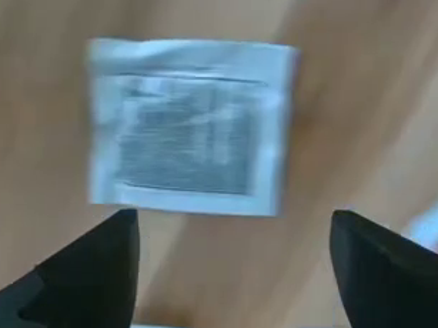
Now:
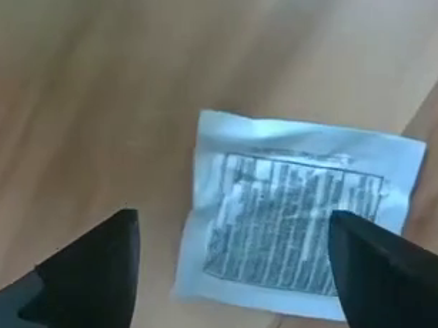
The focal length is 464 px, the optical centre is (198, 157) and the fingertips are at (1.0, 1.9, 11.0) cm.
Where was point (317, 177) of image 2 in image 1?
[201, 87]
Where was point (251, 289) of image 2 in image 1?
[160, 192]
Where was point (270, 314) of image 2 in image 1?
[180, 213]
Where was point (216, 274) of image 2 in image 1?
[126, 181]
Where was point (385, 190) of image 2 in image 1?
[266, 93]
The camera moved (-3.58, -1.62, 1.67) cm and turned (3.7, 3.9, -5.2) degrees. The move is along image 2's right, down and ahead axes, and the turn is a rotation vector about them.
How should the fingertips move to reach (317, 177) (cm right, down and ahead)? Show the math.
In image 1: (201, 87)
Lens distortion: small
With the camera's turn undone = (201, 87) rotated by (-3.7, -3.9, 5.2) degrees = (174, 116)
Parallax in x = 174 - 317 = -143 px
Pixels from centre = 174 - 198 = -24 px
Depth = (focal length * move right - pixels from centre * move ahead) / parallax = (464 * (-3.58) - (-24) * 1.67) / (-143) = (-1661.12 - (-40.08)) / (-143) = -1621.04 / (-143) = 11.3 cm
Right of the camera = (x - centre x) * depth / focal length = (317 - 198) * 11.3 / 464 = 2.9 cm
Down from the camera = (y - centre y) * depth / focal length = (177 - 157) * 11.3 / 464 = 0.5 cm
Offset = (right, down, depth) - fingertips = (2.9, 0.5, 11.3) - (1.0, 1.9, 11.0) = (1.9, -1.4, 0.3) cm
Between the fingers? maybe
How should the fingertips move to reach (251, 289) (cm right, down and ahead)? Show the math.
In image 1: (160, 192)
Lens distortion: small
With the camera's turn undone = (160, 192) rotated by (-3.7, -3.9, 5.2) degrees = (123, 218)
Parallax in x = 123 - 251 = -128 px
Pixels from centre = 123 - 198 = -75 px
Depth = (focal length * move right - pixels from centre * move ahead) / parallax = (464 * (-3.58) - (-75) * 1.67) / (-128) = (-1661.12 - (-125.25)) / (-128) = -1535.87 / (-128) = 12.0 cm
Right of the camera = (x - centre x) * depth / focal length = (251 - 198) * 12.0 / 464 = 1.4 cm
Down from the camera = (y - centre y) * depth / focal length = (289 - 157) * 12.0 / 464 = 3.4 cm
Offset = (right, down, depth) - fingertips = (1.4, 3.4, 12.0) - (1.0, 1.9, 11.0) = (0.4, 1.5, 1.0) cm
Between the fingers? maybe
